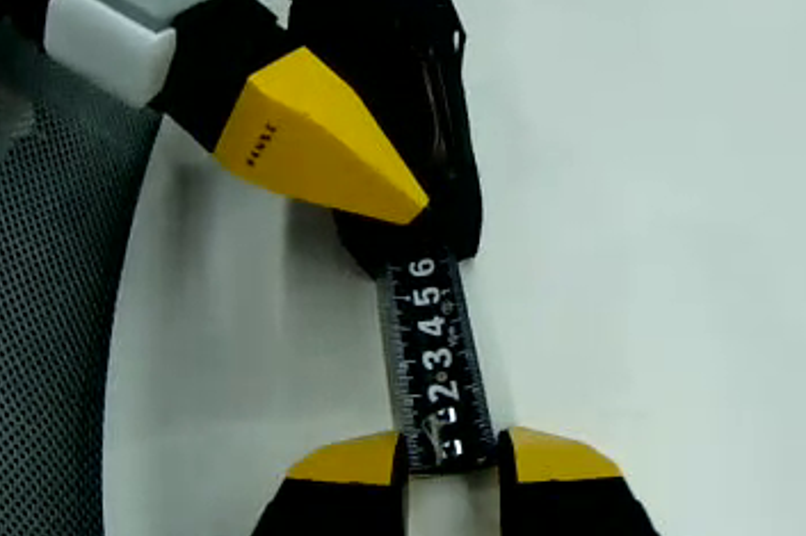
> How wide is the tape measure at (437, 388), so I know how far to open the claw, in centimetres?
Approximately 2.3 cm
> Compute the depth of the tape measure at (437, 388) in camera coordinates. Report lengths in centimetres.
Approximately 11.8 cm
